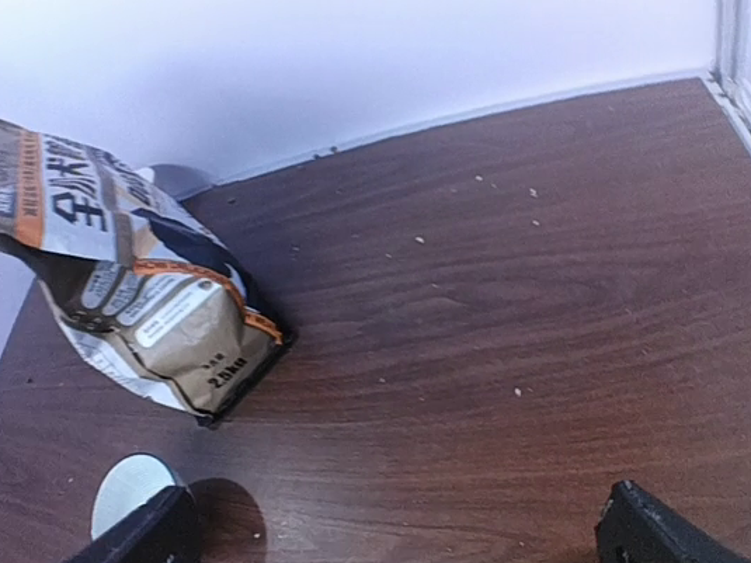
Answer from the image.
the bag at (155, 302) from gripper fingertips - 30 cm
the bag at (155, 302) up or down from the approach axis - down
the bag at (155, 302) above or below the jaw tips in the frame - above
